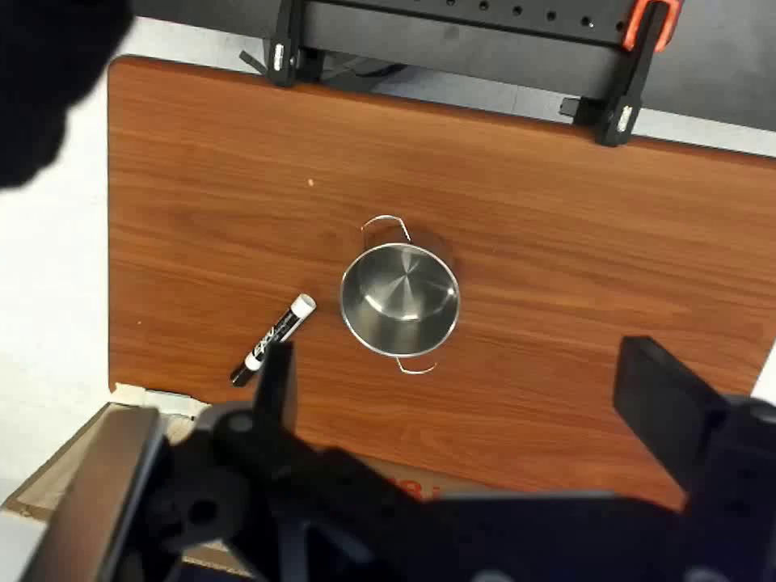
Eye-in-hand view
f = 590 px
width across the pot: 10.1 cm.
